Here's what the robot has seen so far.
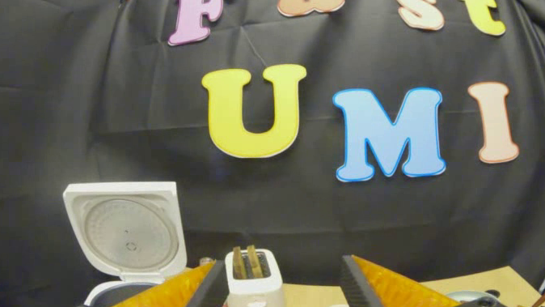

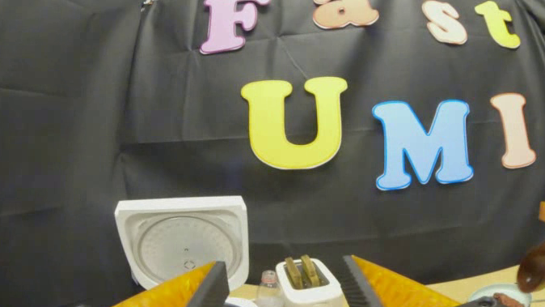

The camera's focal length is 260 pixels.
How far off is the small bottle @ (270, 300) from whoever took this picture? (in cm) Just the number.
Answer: 53.3
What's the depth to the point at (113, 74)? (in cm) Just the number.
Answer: 90.9
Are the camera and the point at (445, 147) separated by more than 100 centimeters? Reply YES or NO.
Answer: NO
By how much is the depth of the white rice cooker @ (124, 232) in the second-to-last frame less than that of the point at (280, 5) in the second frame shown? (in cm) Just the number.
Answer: 42.4
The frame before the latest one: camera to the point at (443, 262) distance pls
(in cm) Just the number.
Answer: 73.7
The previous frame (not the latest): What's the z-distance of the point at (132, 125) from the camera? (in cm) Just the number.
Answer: 95.2
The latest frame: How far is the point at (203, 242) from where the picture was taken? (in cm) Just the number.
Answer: 50.0
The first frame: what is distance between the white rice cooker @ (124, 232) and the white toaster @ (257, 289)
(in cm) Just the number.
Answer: 33.8
